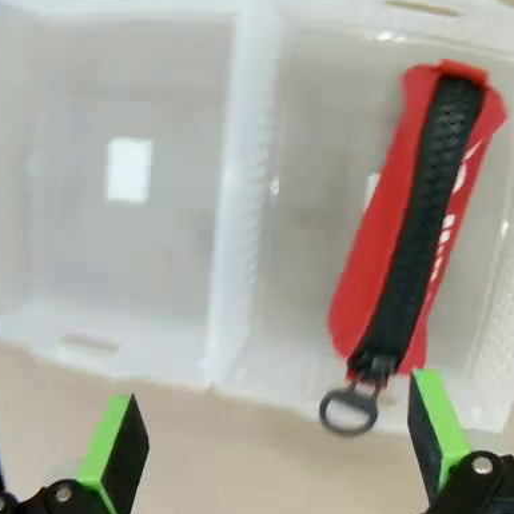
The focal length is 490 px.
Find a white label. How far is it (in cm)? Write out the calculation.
Position in the image: (127, 158)
Edges: (127, 201), (130, 137)
Size in pixels = √((130 - 127)² + (201 - 137)²) = 64 px
Actual size ≈ 5.3 cm
Depth = focal length × actual size / size in pixels = 490 × 5.3 / 64 = 40.6 cm
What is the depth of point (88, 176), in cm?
39.7
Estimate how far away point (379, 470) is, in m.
0.409
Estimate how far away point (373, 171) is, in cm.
34.9
